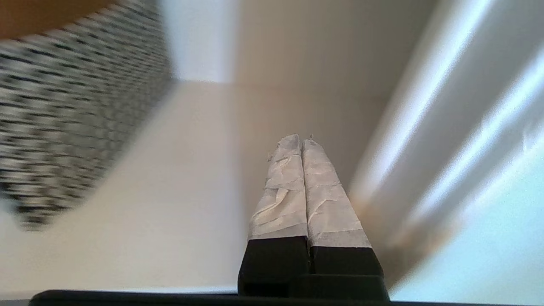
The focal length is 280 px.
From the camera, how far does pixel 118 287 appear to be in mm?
304

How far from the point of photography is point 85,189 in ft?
1.24

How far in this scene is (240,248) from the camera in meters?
0.36

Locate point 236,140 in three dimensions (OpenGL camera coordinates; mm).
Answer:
(-69, 30, -528)

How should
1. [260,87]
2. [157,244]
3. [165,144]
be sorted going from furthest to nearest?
[260,87], [165,144], [157,244]

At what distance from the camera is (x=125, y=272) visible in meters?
0.32

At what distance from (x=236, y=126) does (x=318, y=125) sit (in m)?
0.18

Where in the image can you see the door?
(501, 220)

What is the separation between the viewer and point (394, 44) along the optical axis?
0.64 metres

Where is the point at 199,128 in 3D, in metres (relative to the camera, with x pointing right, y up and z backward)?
(-0.141, 0.054, -0.538)

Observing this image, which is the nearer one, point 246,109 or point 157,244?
point 157,244

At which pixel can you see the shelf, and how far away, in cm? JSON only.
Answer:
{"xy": [170, 191], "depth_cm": 41.5}

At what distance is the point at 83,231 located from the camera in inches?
13.63

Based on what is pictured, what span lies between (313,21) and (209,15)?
218 millimetres

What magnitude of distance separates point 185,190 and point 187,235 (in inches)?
3.16

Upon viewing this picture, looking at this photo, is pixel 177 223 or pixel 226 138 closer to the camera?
pixel 177 223

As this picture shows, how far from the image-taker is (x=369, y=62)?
0.66 metres

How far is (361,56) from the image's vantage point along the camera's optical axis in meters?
0.65

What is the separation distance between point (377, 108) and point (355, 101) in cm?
5.7
